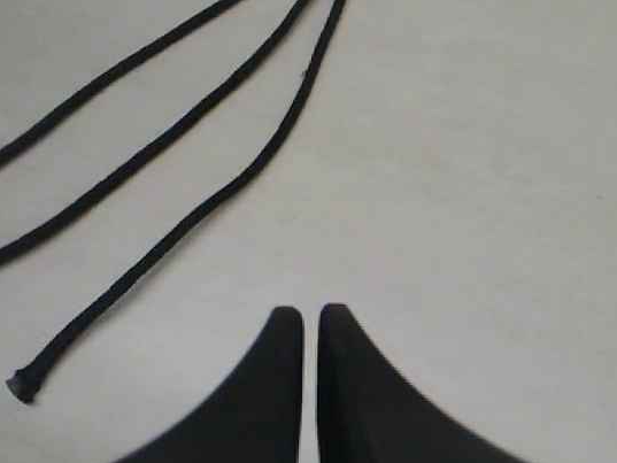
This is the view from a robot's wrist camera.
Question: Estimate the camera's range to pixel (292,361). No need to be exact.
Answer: about 91 mm

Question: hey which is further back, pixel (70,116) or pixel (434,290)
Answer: pixel (70,116)

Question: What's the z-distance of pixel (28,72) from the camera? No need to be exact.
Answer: about 340 mm

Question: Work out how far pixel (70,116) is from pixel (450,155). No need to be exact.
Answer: about 214 mm

